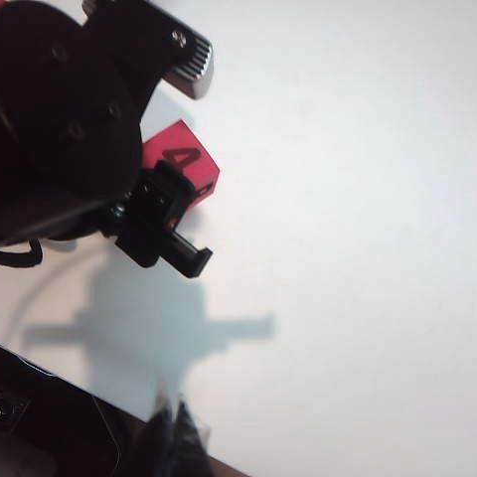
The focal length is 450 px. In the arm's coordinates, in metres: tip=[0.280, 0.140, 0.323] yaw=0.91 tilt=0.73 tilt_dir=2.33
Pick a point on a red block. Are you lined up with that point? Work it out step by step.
Red block: at (175, 144)
Going straight down, the gripper lands at: (159, 336)
Gap right in the picture: about 0.004 m
Gap up in the picture: about 0.140 m
Picture right, in the arm's axes = (cos(yaw), sin(yaw)) = (cos(0.91), sin(0.91)) = (0.614, 0.790)
Picture up, in the arm's axes = (-sin(yaw), cos(yaw)) = (-0.790, 0.614)
Move = gap right * picture right + gap up * picture up = 0.004 * (0.614, 0.790) + 0.140 * (-0.790, 0.614) = (-0.108, 0.089) m
Goal = tip + move = (0.280, 0.140) + (-0.108, 0.089) = (0.172, 0.229) m
Distance to move = sqrt((-0.108)^2 + 0.089^2) = 0.140 m
Lined up (within 0.02 m)? 0.140 >= 0.02, so no
